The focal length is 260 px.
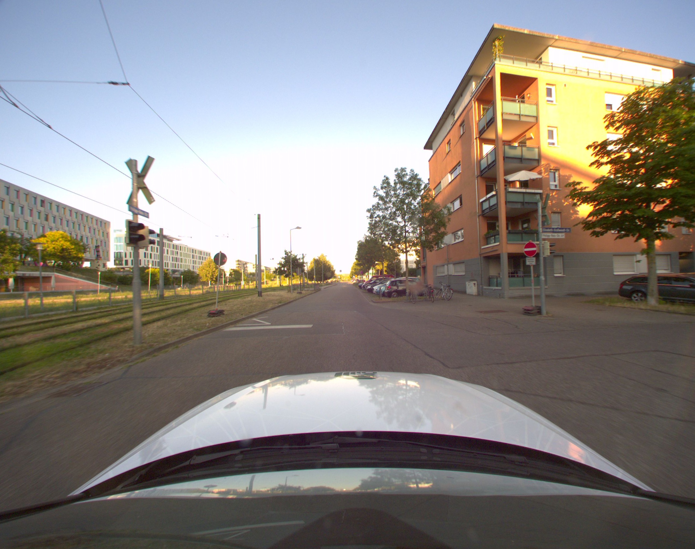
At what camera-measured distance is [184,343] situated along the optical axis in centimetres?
664

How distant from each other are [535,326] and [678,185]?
911 centimetres

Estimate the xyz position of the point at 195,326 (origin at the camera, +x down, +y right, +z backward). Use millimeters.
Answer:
(1777, -5338, -8824)

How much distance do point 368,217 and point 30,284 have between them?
78.6 meters

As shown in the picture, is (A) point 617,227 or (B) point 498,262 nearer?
(A) point 617,227

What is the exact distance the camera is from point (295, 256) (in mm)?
32116

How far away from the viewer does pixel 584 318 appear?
9.43 metres

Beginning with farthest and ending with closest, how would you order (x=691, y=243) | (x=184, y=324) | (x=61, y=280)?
(x=61, y=280) → (x=691, y=243) → (x=184, y=324)

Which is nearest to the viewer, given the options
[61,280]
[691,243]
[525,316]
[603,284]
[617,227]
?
[525,316]

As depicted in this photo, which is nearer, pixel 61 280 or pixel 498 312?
pixel 498 312

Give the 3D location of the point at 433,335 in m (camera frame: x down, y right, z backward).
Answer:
(1.68, 2.22, -7.13)

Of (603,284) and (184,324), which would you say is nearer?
(184,324)

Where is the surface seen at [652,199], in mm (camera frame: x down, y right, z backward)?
(-2914, 12088, -10486)

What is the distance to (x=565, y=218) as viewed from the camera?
55.5 ft

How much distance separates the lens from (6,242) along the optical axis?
99.1 feet

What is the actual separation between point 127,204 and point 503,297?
59.7 ft

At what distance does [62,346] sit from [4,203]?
9803cm

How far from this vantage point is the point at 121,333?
310 inches

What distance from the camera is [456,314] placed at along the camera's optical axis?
11.5 m

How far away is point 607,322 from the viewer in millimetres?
8683

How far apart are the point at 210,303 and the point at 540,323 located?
61.6 ft

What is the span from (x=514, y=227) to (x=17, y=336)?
25.2 meters

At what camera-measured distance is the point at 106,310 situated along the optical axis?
14.7 meters
